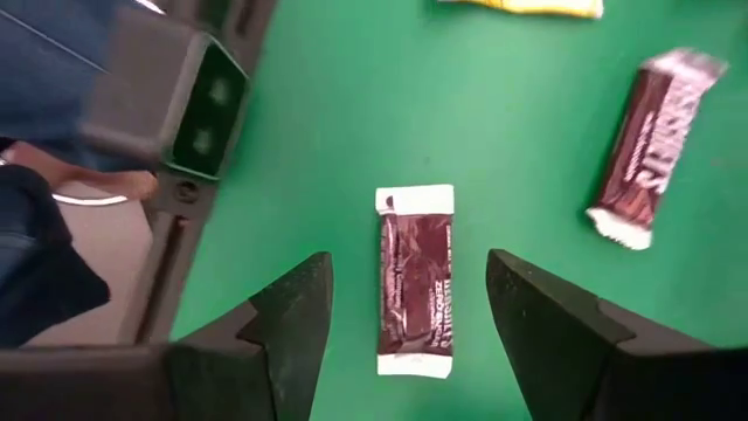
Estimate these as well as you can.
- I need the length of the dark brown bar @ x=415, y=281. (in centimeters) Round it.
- About 8 cm.
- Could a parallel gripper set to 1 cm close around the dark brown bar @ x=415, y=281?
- No.
